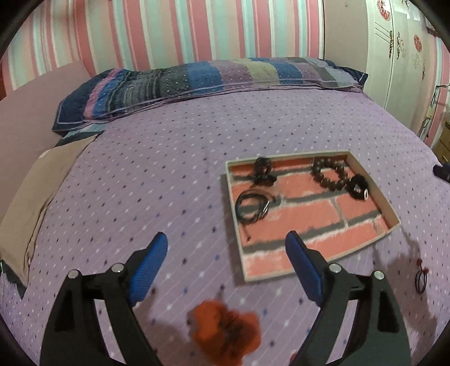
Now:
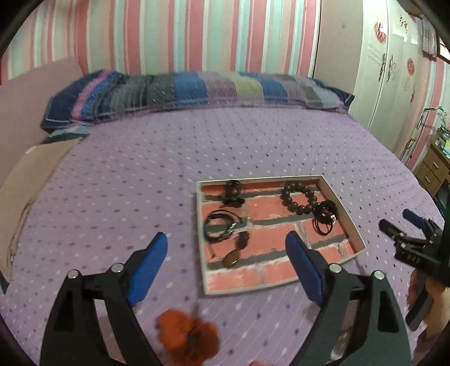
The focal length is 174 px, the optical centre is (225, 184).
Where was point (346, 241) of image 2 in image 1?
[380, 216]
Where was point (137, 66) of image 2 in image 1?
[145, 63]
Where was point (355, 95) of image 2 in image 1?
[368, 73]
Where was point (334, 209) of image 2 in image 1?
[365, 184]
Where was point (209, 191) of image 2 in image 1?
[237, 172]
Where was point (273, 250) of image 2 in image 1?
[310, 228]
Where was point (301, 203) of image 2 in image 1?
[333, 178]
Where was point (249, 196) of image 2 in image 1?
[279, 174]
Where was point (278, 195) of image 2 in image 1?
[309, 172]
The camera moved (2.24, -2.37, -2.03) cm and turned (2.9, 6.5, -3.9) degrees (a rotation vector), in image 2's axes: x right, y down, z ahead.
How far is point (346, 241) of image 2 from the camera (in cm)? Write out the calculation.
Same point in image 1: (380, 216)
Lens distortion: too large to triangulate
Depth ≈ 31.2 cm
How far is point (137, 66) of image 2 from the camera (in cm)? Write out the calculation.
Same point in image 1: (145, 63)
Lens distortion: too large to triangulate
Depth ≈ 108.8 cm
